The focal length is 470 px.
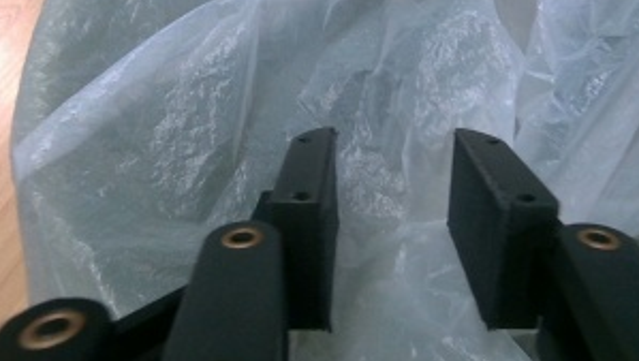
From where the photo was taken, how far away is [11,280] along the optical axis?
305 millimetres

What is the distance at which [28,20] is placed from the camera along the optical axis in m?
0.40

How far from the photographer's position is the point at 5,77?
1.242 ft

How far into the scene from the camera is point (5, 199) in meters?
0.33

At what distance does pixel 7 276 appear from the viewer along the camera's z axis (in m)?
0.31
